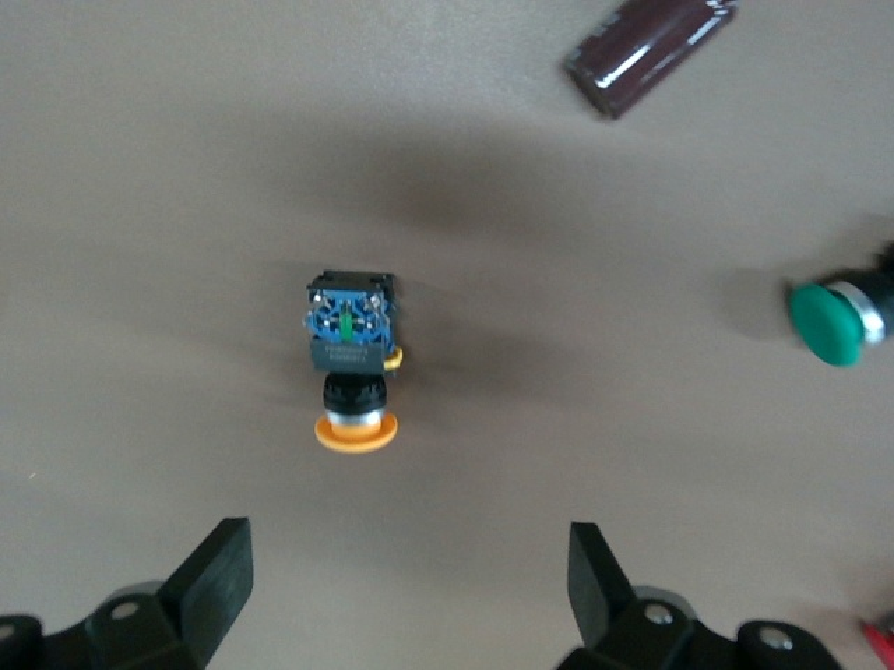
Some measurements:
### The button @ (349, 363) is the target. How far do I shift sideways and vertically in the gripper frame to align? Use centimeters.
left by 3, up by 4

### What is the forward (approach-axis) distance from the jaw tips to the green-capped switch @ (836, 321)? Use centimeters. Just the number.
6

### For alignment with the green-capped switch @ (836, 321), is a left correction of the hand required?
nope

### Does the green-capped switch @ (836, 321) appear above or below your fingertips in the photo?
above

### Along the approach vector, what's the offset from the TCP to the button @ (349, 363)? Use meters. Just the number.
0.08

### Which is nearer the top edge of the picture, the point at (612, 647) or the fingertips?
the fingertips

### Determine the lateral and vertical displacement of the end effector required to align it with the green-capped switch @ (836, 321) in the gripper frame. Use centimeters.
right by 17, up by 6

